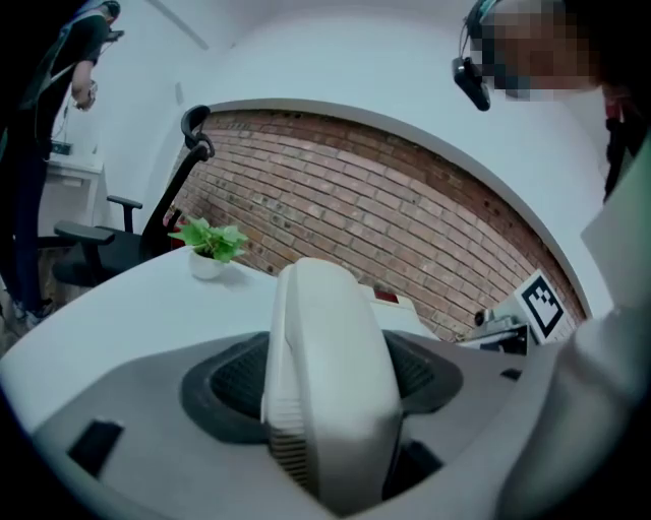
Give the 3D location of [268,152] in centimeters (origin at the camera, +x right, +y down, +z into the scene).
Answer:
(-31.3, -57.6, 70.6)

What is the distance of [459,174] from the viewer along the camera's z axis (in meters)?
0.510

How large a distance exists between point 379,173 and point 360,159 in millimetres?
107

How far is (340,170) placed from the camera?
2.069ft

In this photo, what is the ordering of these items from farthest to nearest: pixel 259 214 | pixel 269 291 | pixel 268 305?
pixel 259 214 > pixel 269 291 > pixel 268 305

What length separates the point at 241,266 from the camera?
0.327 metres

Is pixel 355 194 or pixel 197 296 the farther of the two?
pixel 355 194

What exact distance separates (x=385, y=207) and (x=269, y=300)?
0.564 m

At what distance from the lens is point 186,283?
18.5cm

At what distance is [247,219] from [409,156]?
84.1 cm

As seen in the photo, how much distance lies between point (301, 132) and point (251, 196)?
427mm

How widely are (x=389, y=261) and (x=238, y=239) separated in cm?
55.7

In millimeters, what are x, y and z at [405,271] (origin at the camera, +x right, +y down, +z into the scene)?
(331, 53, 599)

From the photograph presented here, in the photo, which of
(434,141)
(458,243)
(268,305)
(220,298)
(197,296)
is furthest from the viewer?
(458,243)

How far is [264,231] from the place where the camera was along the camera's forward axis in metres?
0.728

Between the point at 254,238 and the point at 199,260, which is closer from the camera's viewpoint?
the point at 199,260

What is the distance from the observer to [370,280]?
0.632 m

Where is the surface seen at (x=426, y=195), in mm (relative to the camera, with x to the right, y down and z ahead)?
(427, -270, 558)

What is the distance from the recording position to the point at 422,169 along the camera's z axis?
0.550 metres

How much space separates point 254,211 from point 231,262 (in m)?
0.513

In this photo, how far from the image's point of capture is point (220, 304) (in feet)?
0.632

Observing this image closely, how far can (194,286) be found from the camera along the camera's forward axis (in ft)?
0.627

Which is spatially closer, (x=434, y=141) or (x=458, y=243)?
(x=434, y=141)
